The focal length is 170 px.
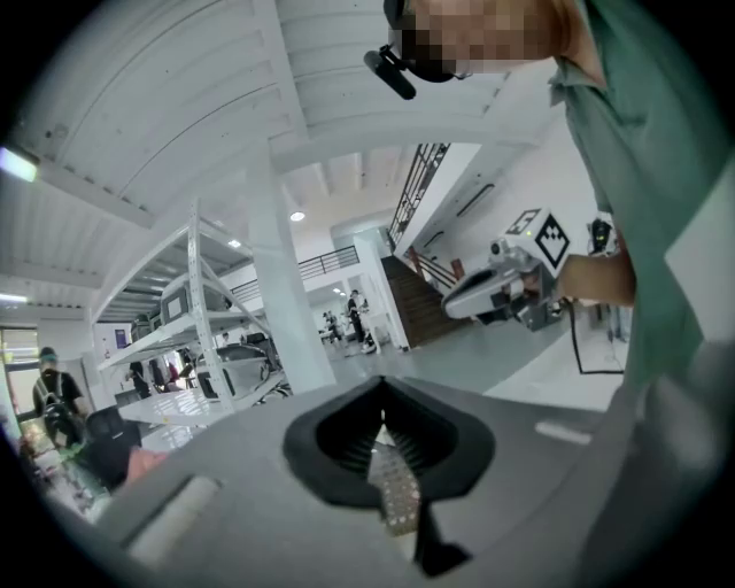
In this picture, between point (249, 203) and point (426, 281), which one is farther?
point (426, 281)

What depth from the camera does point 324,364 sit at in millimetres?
1118

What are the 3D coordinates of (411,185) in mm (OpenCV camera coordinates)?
(956, -2715, 3923)

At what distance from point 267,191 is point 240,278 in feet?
23.651

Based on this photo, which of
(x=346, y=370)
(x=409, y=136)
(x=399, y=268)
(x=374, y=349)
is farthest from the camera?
(x=399, y=268)

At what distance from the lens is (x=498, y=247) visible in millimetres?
225

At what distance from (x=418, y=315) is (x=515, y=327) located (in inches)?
75.84

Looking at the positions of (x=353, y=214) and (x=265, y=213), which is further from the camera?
(x=353, y=214)

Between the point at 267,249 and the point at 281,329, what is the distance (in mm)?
523

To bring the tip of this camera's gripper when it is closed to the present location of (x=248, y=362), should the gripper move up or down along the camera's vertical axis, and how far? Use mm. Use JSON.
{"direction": "down", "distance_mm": 331}

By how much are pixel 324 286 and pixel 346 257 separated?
56.47 inches

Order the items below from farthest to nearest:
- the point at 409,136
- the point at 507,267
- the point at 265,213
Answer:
the point at 409,136, the point at 265,213, the point at 507,267

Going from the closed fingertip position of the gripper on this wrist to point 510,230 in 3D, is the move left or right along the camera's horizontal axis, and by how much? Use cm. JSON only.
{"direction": "right", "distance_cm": 20.6}

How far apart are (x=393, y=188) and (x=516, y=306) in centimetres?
780.7

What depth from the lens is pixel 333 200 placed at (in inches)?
256.37

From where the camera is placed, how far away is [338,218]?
21.694 ft

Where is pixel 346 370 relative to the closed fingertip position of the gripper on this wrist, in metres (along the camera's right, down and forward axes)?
(-0.498, 1.334, 2.801)

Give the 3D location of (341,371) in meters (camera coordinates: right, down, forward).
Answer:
(-0.576, 1.417, 2.918)

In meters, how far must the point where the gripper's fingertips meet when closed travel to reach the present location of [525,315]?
0.236

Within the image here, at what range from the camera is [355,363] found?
10.484 feet

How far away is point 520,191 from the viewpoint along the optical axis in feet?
7.468

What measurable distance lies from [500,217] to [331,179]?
5.513m

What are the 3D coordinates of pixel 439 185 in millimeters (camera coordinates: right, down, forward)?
(1203, -1978, 2784)

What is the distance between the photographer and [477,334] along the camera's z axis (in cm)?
253.9

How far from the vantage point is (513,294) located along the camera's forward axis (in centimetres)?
19.1

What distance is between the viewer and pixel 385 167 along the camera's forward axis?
17.916ft

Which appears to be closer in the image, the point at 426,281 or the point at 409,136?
the point at 409,136
